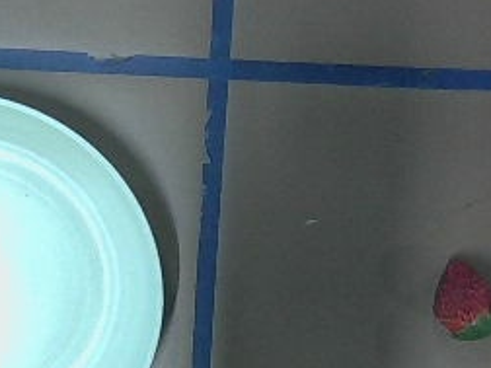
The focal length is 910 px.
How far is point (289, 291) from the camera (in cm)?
46.6
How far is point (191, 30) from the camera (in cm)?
43.3
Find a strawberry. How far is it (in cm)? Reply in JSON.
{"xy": [466, 298], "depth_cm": 44.2}
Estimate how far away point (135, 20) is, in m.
0.433
